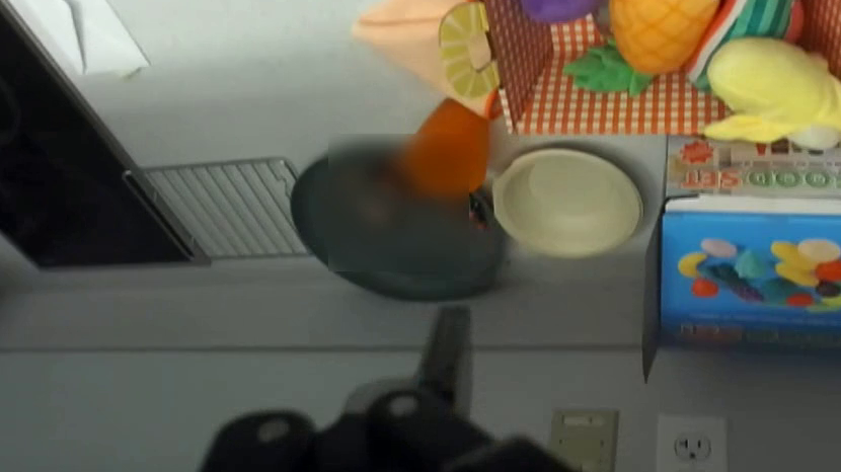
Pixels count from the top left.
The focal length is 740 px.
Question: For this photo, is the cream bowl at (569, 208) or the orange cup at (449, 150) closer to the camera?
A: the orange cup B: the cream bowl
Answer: A

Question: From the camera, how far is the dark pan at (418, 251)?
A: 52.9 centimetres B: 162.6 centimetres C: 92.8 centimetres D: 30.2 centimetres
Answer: C

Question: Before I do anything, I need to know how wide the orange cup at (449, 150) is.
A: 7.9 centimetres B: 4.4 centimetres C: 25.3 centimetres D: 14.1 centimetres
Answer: A

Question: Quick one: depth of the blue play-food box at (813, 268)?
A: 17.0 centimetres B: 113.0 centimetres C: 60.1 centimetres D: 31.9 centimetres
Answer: C

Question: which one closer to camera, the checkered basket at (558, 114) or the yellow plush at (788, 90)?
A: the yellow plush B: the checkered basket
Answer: A

